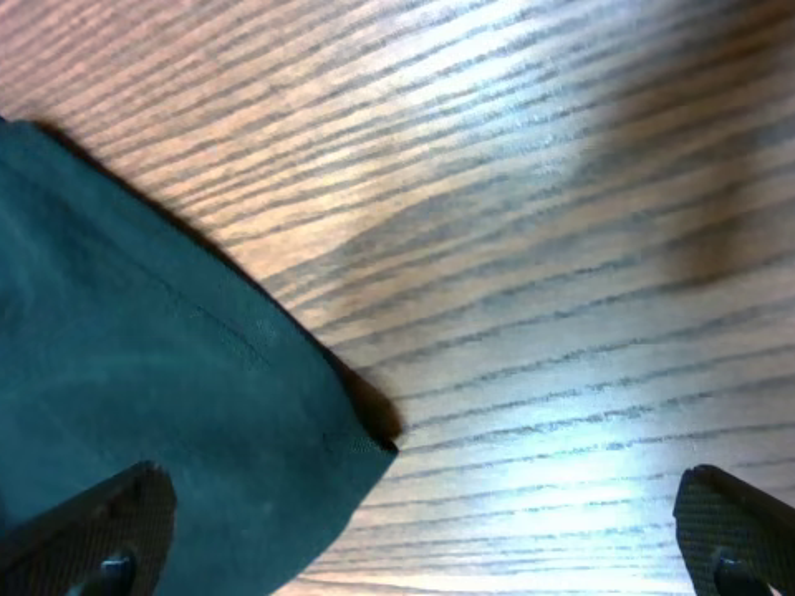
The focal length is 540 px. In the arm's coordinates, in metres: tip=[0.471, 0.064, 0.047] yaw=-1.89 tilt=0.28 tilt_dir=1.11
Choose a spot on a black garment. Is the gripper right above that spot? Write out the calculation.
Black garment: pixel (100, 355)
Where the gripper would land: (479, 355)
Offset right in the image: about -0.127 m
Offset up in the image: about -0.019 m
Image right, in the arm's axes = (cos(yaw), sin(yaw)) = (cos(-1.89), sin(-1.89)) = (-0.314, -0.949)
Image up, in the arm's axes = (-sin(yaw), cos(yaw)) = (0.949, -0.314)
Move = offset right * image right + offset up * image up = -0.127 * (-0.314, -0.949) + (-0.019) * (0.949, -0.314) = (0.022, 0.126) m
Target = tip + move = (0.471, 0.064) + (0.022, 0.126) = (0.493, 0.190) m
Distance to move = sqrt(0.022^2 + 0.126^2) = 0.128 m
Lined up (within 0.02 m)? 0.128 >= 0.02, so no
